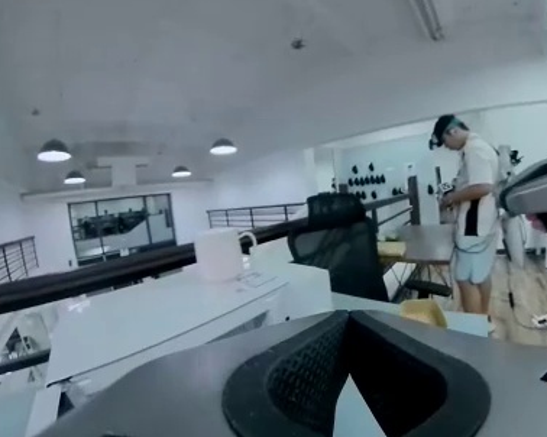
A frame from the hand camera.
**Question:** Which object lies further away from the lens, the spot at pixel column 417, row 57 or the spot at pixel column 521, row 256?
**Answer:** The spot at pixel column 417, row 57.

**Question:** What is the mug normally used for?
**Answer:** It is used for holding drinks such as coffee or tea.

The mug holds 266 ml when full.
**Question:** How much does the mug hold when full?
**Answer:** 266 ml

**Question:** Which is further into the scene, the spot at pixel column 531, row 293 or the point located at column 162, row 321?
**Answer:** The spot at pixel column 531, row 293.

**Question:** What's the depth to the spot at pixel column 346, row 236?
**Answer:** Around 111.4 cm.

**Question:** Quick one: depth of the spot at pixel column 339, row 200?
**Answer:** Around 113.0 cm.

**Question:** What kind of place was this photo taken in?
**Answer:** It was taken in a bright indoor workspace with white walls, railings and hanging lamps.

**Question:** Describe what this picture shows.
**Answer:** A bright indoor space with a mug on a white surface, a black mesh office chair, and a person standing at the right looking down, with dark gripper parts in the foreground.

